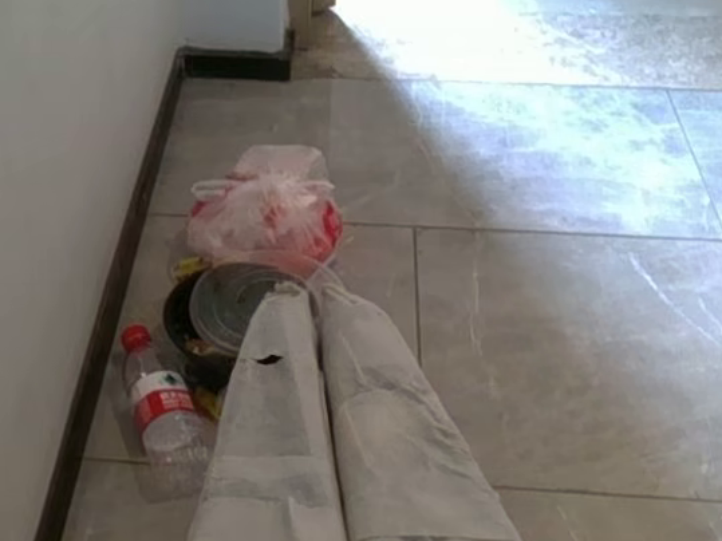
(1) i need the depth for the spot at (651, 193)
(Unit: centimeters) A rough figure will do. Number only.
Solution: 129
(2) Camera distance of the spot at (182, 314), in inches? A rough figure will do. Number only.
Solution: 38
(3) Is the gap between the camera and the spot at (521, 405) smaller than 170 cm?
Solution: yes
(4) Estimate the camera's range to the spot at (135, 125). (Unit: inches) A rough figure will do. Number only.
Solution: 45
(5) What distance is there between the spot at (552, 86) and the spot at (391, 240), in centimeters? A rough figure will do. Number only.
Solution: 48
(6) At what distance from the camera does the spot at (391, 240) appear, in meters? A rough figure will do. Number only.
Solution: 1.18
